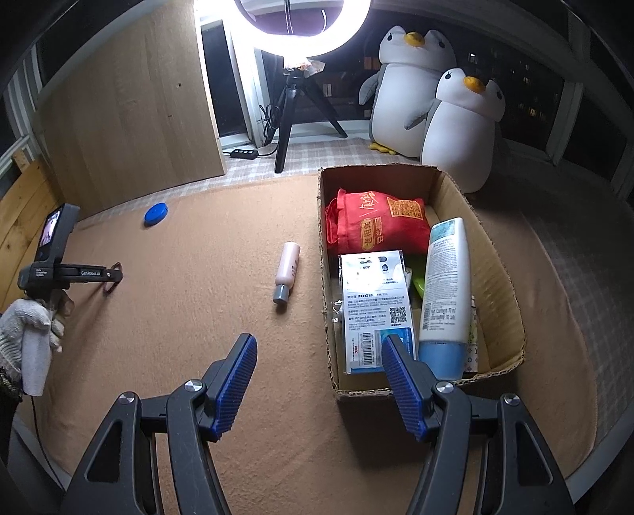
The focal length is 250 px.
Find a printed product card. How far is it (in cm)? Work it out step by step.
Location: (377, 310)
Edges: (344, 314), (410, 309)
Size in pixels = √((410 - 344)² + (314 - 309)²) = 66 px
Actual size ≈ 5.6 cm
Depth = focal length · actual size / size in pixels = 250 · 5.6 / 66 = 21.2 cm
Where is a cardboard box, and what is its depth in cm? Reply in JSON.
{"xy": [500, 331], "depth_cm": 18.3}
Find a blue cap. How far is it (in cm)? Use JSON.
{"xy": [157, 211], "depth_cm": 36.9}
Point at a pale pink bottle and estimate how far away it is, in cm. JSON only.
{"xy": [285, 279], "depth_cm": 25.5}
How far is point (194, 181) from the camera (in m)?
0.434
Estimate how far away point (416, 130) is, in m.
0.343
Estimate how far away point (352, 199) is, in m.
0.265
